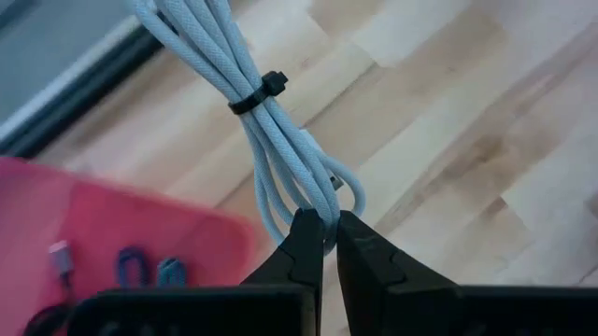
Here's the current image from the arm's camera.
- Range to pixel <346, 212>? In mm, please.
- Approx. 102 millimetres.
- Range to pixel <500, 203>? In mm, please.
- Approx. 235 millimetres.
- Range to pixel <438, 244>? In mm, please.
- Approx. 236 millimetres.
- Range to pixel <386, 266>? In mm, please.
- Approx. 65 millimetres.
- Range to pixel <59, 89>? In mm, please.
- Approx. 248 millimetres.
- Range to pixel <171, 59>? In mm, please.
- Approx. 256 millimetres.
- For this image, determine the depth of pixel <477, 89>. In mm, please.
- Approx. 241 millimetres.
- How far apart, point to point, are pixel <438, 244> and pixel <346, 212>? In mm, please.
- Approx. 168 millimetres.
